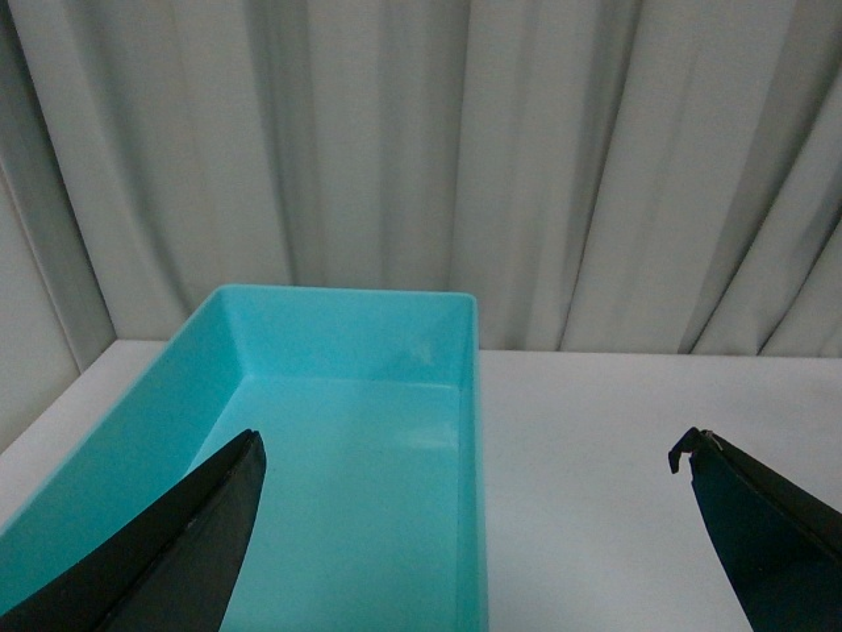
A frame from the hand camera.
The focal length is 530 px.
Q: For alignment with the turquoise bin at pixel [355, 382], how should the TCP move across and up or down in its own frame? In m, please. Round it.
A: 0.07 to the left and 0.24 down
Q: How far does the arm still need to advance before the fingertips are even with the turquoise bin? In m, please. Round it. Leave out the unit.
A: 0.35
